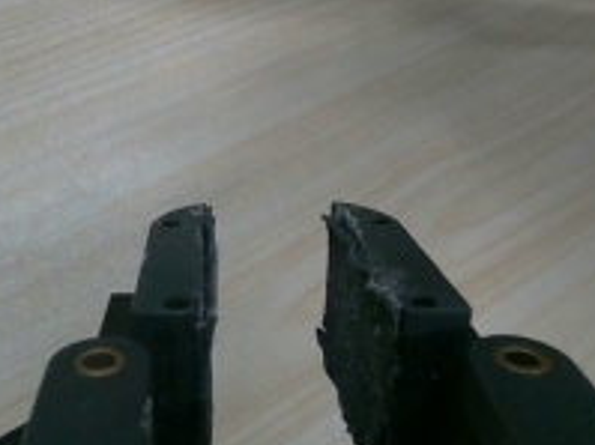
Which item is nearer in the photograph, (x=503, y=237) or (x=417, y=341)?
(x=417, y=341)

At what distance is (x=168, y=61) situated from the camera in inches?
6.36

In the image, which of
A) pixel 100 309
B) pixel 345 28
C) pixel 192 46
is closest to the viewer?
pixel 100 309

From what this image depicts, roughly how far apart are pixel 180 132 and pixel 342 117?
4.6 cm

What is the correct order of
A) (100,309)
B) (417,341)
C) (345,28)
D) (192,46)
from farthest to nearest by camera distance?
(345,28), (192,46), (100,309), (417,341)

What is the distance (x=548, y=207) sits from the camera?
0.644 ft

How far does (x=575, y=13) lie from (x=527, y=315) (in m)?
0.117

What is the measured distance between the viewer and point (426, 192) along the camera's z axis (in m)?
0.180

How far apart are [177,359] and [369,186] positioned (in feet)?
0.347

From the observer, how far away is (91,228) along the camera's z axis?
0.139 meters

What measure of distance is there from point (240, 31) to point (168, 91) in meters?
0.029

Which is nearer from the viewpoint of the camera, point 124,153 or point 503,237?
point 124,153

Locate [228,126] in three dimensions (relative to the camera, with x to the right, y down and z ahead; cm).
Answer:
(-1.8, -2.4, 16.2)

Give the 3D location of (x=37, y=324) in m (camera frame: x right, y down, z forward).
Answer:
(-0.053, 0.021, 0.127)

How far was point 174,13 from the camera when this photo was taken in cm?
16.7

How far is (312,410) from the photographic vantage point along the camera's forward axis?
0.145m

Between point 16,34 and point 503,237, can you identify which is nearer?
point 16,34

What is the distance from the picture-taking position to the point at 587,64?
0.227 metres

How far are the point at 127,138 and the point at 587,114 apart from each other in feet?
0.488

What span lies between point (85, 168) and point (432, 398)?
97mm

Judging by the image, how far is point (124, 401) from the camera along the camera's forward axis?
0.201 ft

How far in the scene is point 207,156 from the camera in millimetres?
157

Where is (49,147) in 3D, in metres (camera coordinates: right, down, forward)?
(-0.056, -0.017, 0.141)
